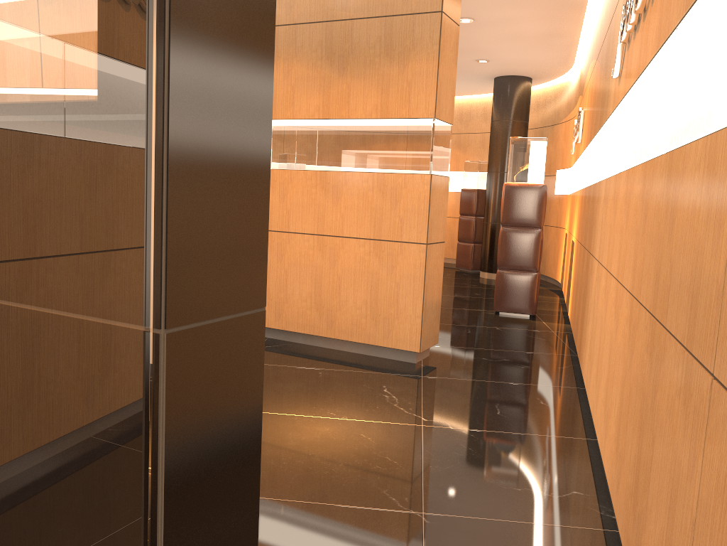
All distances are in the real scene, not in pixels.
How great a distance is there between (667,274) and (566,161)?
8.49m

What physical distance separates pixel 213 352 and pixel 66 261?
517 millimetres

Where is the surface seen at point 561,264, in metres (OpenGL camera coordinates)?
(3.02, 0.14, -9.60)

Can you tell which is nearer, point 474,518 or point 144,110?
point 144,110

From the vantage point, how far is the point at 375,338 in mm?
4957

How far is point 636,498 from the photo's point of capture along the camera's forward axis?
200 centimetres

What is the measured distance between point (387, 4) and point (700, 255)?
380cm

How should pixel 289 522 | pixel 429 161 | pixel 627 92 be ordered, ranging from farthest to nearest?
pixel 429 161, pixel 627 92, pixel 289 522

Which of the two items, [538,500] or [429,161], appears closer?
[538,500]

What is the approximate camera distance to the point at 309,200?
16.8 ft

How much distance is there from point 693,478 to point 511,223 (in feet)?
19.2

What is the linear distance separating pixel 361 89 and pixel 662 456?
3.76 m

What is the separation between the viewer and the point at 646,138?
2.46m

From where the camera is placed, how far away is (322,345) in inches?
206

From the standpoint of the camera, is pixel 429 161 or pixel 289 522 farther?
pixel 429 161

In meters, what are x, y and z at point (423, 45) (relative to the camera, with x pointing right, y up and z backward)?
(0.44, 1.65, -4.58)

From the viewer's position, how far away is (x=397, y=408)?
381cm

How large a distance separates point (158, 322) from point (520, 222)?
19.8 ft

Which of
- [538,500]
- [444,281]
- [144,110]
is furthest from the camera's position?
[444,281]

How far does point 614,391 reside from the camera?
272 cm

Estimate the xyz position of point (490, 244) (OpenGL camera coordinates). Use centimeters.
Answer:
(213, 48, -1050)

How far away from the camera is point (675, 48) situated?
6.62 ft

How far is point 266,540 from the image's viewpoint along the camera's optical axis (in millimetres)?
2295
